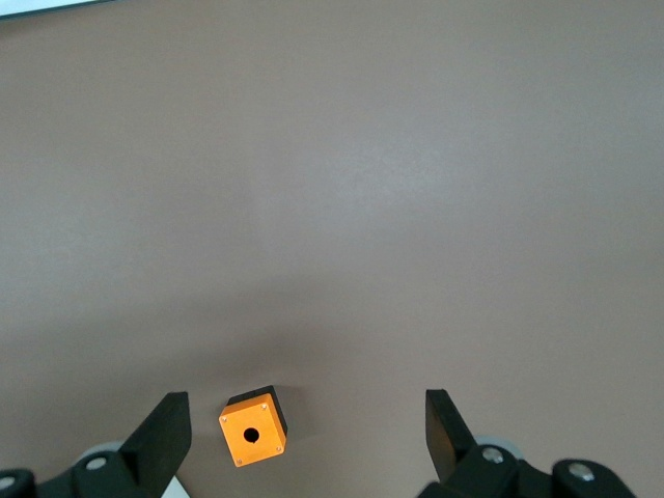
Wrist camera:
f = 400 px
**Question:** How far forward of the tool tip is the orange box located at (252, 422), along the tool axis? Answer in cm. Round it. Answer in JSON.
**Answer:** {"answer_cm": 37}

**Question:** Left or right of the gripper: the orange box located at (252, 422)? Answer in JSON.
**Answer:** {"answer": "left"}

